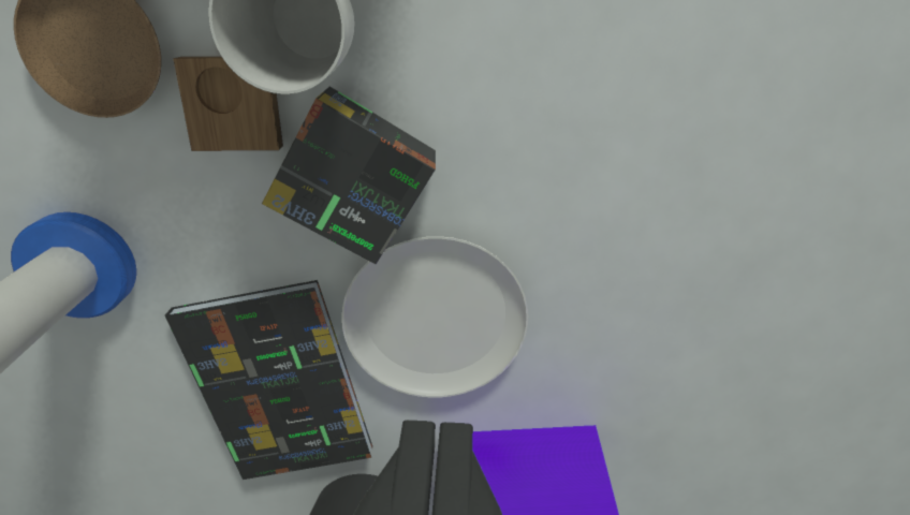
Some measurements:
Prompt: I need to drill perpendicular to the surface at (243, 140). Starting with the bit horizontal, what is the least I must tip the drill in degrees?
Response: Approximately 90 degrees

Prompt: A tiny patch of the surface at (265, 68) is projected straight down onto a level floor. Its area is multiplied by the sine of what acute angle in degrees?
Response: Approximately 3 degrees

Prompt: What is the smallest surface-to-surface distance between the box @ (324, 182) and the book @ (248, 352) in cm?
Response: Approximately 6.5 cm

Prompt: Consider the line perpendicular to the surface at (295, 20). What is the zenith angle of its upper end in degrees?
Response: Approximately 0 degrees

